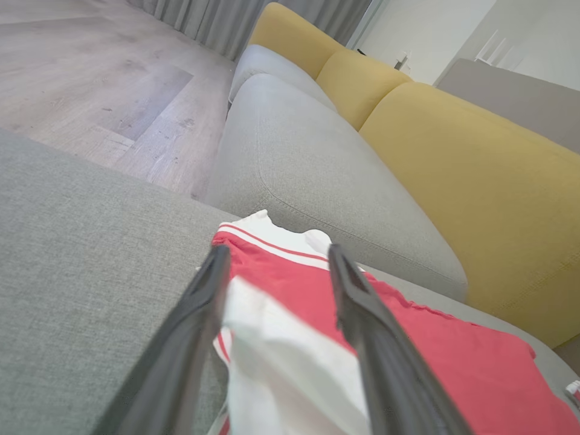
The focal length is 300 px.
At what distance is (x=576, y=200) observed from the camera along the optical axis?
595 millimetres

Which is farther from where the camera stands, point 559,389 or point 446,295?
point 446,295

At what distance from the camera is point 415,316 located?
30.4 centimetres

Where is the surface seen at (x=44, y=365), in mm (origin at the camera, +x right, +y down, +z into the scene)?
(-101, 61, 111)

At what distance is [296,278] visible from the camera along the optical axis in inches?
9.50

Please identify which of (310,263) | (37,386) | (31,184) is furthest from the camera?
(310,263)

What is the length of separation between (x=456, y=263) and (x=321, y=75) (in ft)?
6.984

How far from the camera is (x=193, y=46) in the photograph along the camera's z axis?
267.3 cm

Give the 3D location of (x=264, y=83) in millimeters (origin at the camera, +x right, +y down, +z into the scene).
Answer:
(-94, -494, 1104)

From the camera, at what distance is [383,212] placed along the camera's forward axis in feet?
1.947

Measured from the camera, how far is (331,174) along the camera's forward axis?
596 mm

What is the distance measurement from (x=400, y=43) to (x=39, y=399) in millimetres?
2590

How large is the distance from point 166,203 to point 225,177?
1.092ft

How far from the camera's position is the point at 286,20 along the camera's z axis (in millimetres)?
2285

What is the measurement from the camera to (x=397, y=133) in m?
1.221

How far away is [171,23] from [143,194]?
341.9 cm

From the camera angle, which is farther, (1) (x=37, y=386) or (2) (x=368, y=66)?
(2) (x=368, y=66)
